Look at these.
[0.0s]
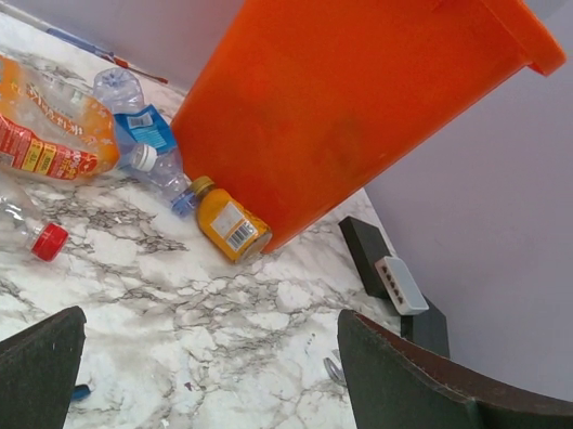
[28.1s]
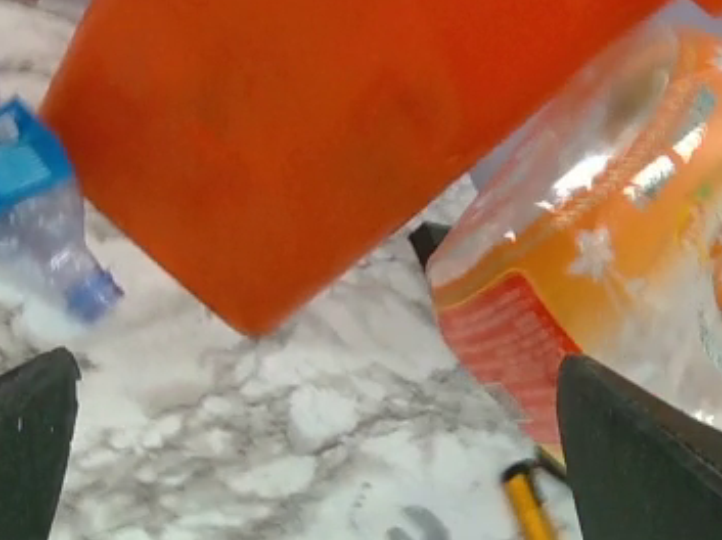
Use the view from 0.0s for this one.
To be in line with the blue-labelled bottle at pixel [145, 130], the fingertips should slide 100 mm to the left.
